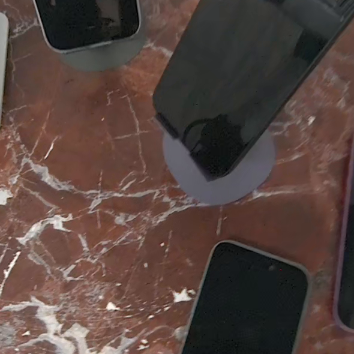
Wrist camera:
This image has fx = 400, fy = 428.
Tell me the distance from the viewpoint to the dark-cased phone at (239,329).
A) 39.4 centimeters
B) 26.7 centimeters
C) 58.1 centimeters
B
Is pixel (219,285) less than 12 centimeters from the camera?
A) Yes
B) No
B
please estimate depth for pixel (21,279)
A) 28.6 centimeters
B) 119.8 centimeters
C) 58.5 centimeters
A
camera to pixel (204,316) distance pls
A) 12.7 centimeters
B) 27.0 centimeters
B
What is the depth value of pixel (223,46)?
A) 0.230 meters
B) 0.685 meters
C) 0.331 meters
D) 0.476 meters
A
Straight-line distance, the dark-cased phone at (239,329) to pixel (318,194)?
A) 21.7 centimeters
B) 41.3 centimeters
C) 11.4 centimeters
C
